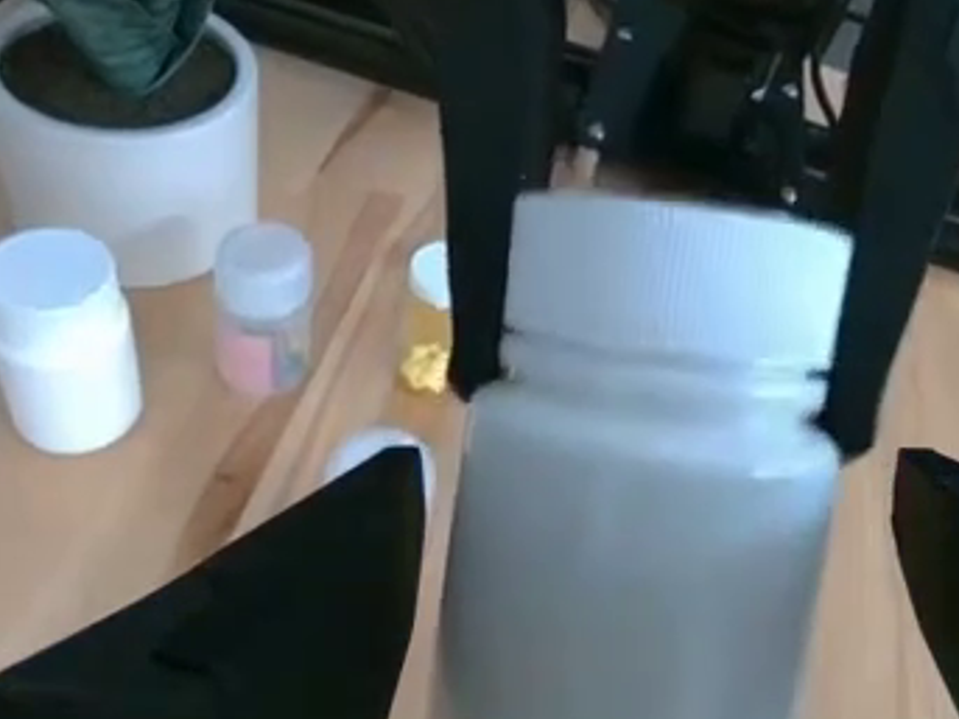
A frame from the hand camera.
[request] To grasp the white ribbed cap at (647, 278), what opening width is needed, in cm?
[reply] 1.4 cm or so.
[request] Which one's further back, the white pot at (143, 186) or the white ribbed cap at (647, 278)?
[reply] The white pot is deeper.
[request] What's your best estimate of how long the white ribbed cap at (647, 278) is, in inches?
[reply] I make the white ribbed cap at (647, 278) about 1.3 in.
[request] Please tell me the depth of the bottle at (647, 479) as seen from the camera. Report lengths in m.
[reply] It's roughly 0.083 m from the lens.
